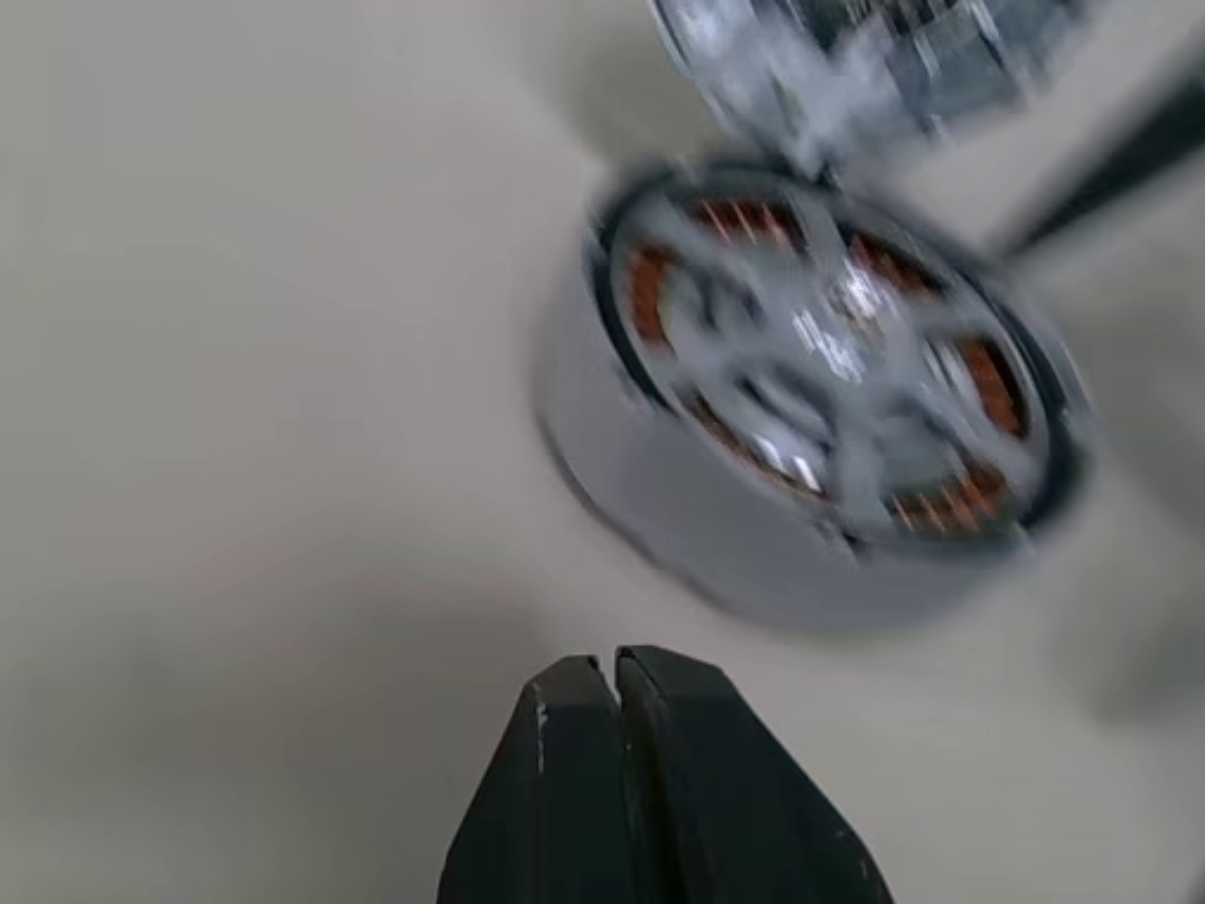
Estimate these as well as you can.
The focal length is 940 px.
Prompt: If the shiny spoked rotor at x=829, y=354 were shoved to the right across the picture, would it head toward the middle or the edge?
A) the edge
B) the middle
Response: A

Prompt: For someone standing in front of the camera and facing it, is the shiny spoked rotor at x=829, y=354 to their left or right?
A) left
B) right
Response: A

